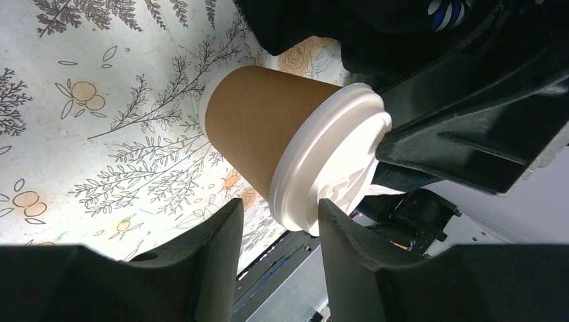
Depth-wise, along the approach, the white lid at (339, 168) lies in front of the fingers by 1 cm.
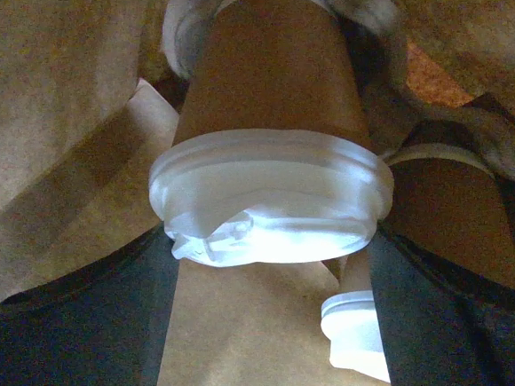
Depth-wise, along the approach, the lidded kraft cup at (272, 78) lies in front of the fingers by 3 cm.
